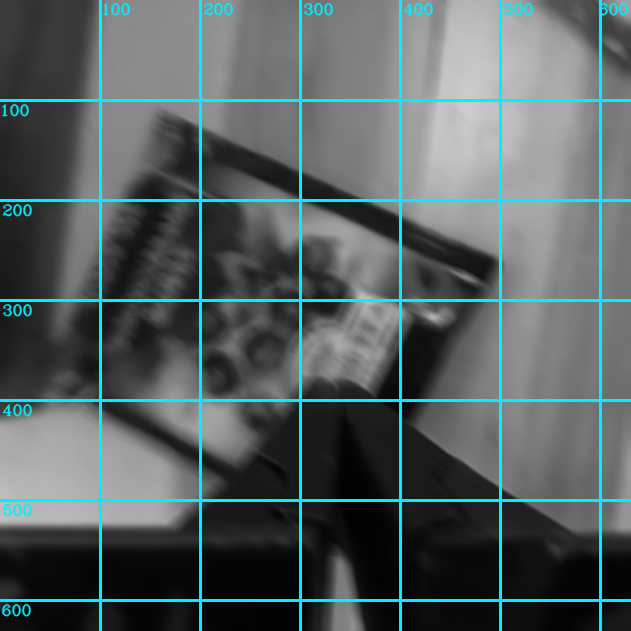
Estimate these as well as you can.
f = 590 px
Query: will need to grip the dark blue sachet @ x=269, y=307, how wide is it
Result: Around 2.9 inches, I'd say.
